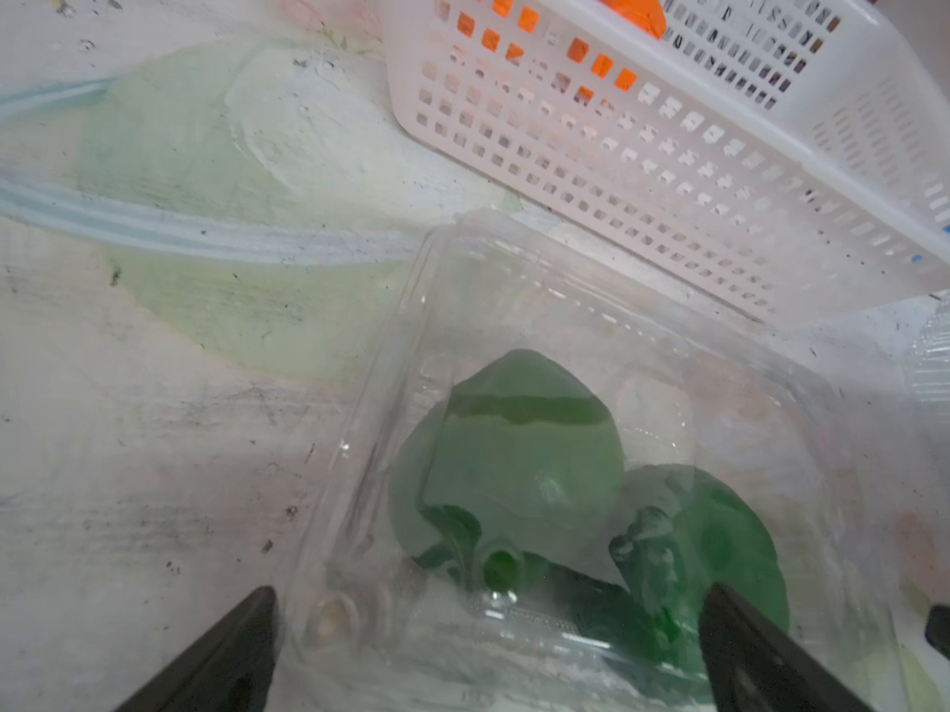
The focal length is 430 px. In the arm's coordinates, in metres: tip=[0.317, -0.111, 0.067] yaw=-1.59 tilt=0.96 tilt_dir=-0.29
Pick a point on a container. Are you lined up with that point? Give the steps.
Container: at (427, 654)
Going straight down, the gripper lands at: (434, 604)
Gap right in the picture ≈ -0.001 m
Gap up in the picture ≈ -0.013 m
Picture right, in the arm's axes = (cos(yaw), sin(yaw)) = (cos(-1.59), sin(-1.59)) = (-0.019, -1.000)
Picture up, in the arm's axes = (-sin(yaw), cos(yaw)) = (1.000, -0.019)
Move = gap right * picture right + gap up * picture up = -0.001 * (-0.019, -1.000) + (-0.013) * (1.000, -0.019) = (-0.013, 0.001) m
Goal = tip + move = (0.317, -0.111) + (-0.013, 0.001) = (0.304, -0.110) m
Length of the move = sqrt((-0.013)^2 + 0.001^2) = 0.013 m
Lined up (within 0.02 m)? 0.013 < 0.02, so yes
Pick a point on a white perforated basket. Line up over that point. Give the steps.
White perforated basket: at (759, 147)
Going straight down, the gripper lands at: (434, 604)
Gap right in the picture ≈ 0.100 m
Gap up in the picture ≈ 0.151 m
Picture right, in the arm's axes = (cos(yaw), sin(yaw)) = (cos(-1.59), sin(-1.59)) = (-0.019, -1.000)
Picture up, in the arm's axes = (-sin(yaw), cos(yaw)) = (1.000, -0.019)
Move = gap right * picture right + gap up * picture up = 0.100 * (-0.019, -1.000) + 0.151 * (1.000, -0.019) = (0.149, -0.103) m
Goal = tip + move = (0.317, -0.111) + (0.149, -0.103) = (0.466, -0.214) m
Length of the move = sqrt(0.149^2 + (-0.103)^2) = 0.181 m
Already lined up (within 0.02 m)? 0.181 >= 0.02, so no
